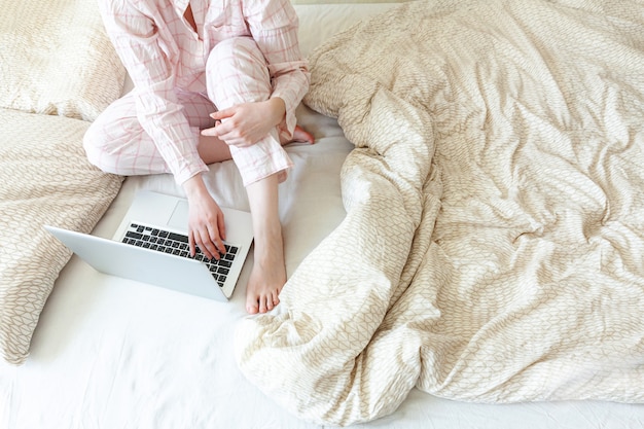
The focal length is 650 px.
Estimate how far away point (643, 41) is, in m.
1.66
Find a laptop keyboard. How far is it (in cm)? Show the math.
Position in the image: (179, 248)
Endpoints: (127, 229), (229, 265)
Size in the image = sqrt((229 - 127)^2 + (265 - 229)^2) = 108 px
True size ≈ 23.7 cm
Distance = focal length * true size / size in the image = 650 * 23.7 / 108 = 142.6 cm
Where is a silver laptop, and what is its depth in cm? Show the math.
Position in the image: (166, 248)
Endpoints: (46, 227), (244, 256)
Size in the image = sqrt((244 - 46)^2 + (256 - 227)^2) = 200 px
True size ≈ 42.2 cm
Distance = focal length * true size / size in the image = 650 * 42.2 / 200 = 137.2 cm
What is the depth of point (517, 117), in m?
1.55
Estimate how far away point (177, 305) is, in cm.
135.0
